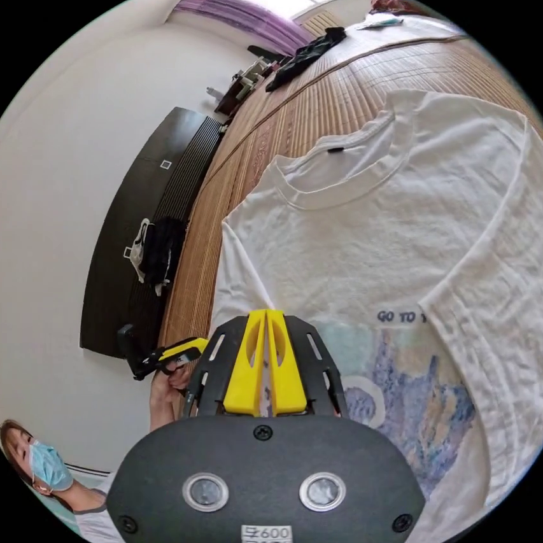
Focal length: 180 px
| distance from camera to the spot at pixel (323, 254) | 0.17 m. |
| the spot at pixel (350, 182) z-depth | 0.17 m. |
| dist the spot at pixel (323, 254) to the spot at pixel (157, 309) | 1.21 m. |
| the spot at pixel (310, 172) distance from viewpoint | 0.22 m. |
